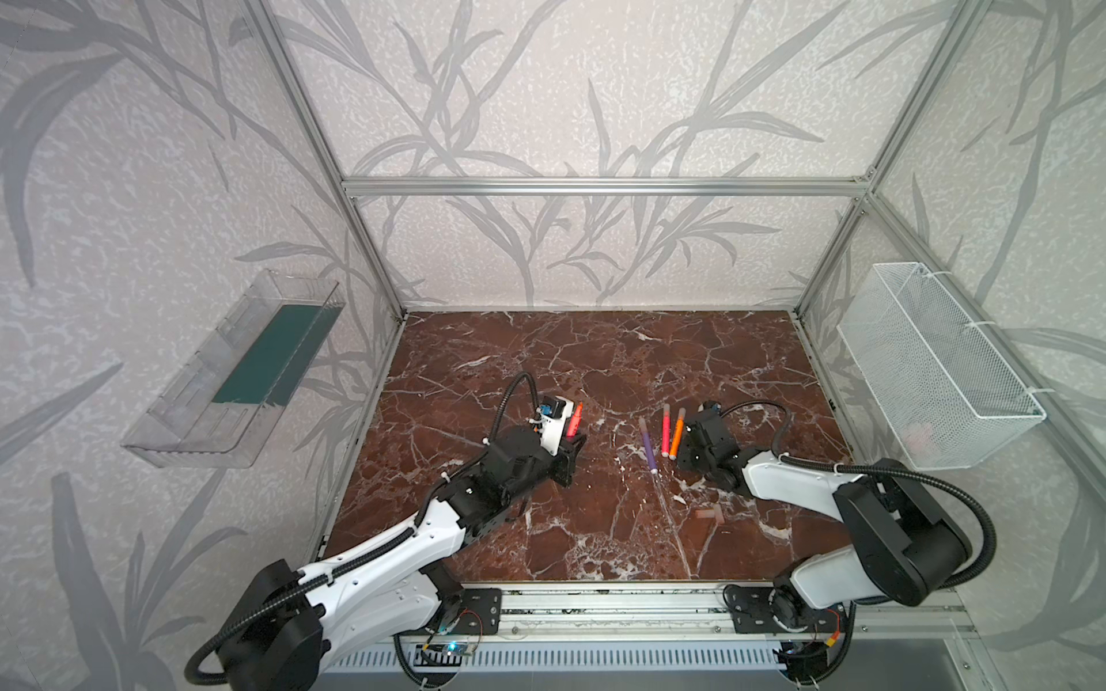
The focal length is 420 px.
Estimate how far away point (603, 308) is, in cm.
126.6
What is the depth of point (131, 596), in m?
0.541
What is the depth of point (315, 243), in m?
0.914
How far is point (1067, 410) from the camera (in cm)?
59.3
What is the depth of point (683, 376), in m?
1.088
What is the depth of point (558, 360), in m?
1.126
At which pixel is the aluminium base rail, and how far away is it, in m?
(567, 611), 0.766 m
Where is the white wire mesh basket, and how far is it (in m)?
(946, 392), 0.642 m
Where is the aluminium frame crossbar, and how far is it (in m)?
(545, 186), 0.975 m
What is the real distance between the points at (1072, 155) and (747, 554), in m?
0.796
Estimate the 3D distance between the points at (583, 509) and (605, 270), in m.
0.629
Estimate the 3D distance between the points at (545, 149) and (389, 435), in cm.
73.7
